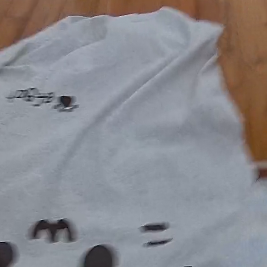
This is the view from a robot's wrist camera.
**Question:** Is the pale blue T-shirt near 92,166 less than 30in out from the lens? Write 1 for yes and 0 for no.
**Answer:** 1

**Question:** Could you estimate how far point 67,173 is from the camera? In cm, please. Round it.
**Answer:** 42cm

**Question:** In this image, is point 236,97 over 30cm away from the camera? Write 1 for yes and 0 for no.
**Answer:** 1

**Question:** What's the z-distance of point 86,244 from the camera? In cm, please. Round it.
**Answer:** 37cm

